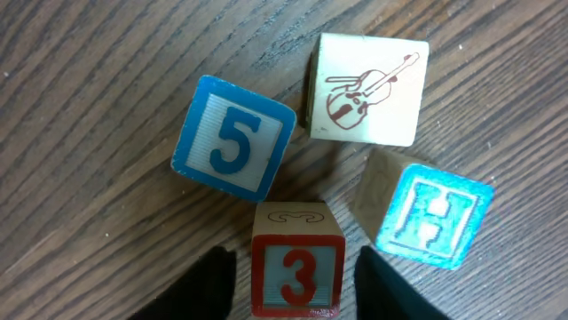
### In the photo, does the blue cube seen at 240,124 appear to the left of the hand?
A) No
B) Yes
B

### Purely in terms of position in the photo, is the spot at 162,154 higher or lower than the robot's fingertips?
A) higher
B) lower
A

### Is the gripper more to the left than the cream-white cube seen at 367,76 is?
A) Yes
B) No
A

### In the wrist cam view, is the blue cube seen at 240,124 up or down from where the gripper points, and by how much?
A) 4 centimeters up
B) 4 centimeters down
A

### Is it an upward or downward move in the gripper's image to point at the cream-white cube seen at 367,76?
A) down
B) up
B

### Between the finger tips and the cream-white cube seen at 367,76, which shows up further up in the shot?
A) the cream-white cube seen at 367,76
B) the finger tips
A

